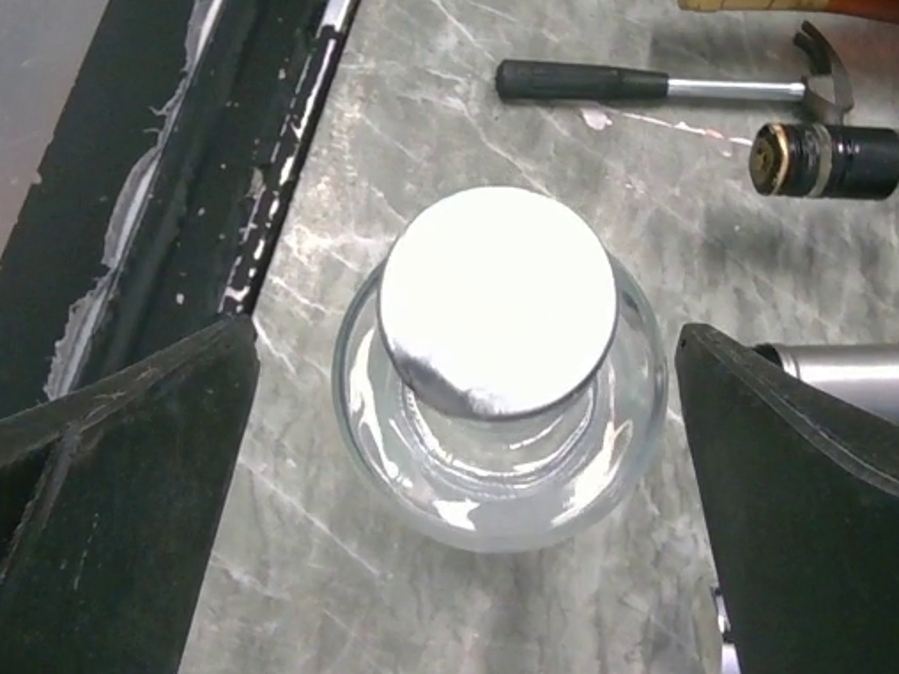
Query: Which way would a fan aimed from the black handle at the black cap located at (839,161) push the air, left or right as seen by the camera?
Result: Right.
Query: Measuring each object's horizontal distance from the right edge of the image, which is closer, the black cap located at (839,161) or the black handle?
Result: The black cap.
